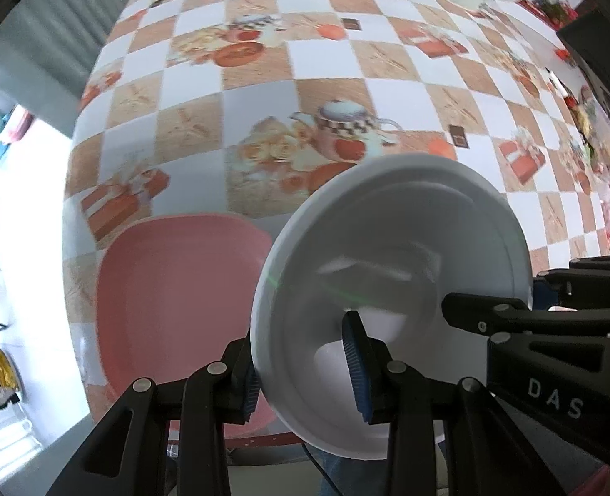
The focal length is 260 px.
Prompt: What depth would a depth sensor at the camera report for the checkered cloth seen at (353, 66)?
Response: Roughly 0.213 m

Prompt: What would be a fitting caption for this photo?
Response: Robot grippers handling dishes

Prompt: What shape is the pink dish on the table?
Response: It is squarish with rounded corners.

Prompt: Looking at this photo, what's the depth of the white round plate seen at (395, 237)?
Response: Roughly 0.118 m

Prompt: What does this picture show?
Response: Black robotic grippers hold a white round dish above a table with a checkered, teapot-patterned cover, where a pink dish also sits.

